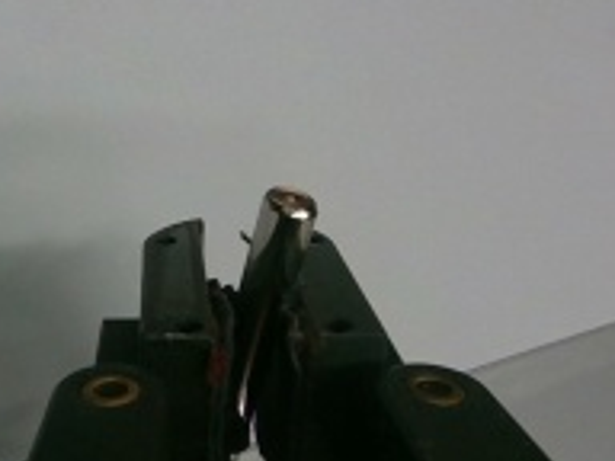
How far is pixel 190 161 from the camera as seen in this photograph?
16.0 cm

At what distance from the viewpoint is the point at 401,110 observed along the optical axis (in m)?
0.22

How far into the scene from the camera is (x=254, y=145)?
175 millimetres

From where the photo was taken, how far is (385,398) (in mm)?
73

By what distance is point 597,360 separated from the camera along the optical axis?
0.21 m

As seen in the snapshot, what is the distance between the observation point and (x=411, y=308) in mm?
180

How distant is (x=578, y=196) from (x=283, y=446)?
7.76 inches

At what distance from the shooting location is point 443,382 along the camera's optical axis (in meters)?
0.08

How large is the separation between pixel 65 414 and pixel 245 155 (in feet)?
0.37

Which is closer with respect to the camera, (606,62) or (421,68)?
(421,68)

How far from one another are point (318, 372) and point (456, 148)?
160 mm

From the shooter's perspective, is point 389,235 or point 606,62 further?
point 606,62

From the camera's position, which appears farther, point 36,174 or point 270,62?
point 270,62

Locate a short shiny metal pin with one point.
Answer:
(280,228)

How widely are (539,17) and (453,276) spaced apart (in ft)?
0.53

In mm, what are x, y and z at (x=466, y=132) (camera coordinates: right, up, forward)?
(48, 31, 235)

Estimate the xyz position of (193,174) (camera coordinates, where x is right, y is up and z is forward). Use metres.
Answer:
(-0.026, 0.013, 0.158)

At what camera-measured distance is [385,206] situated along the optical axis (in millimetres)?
193
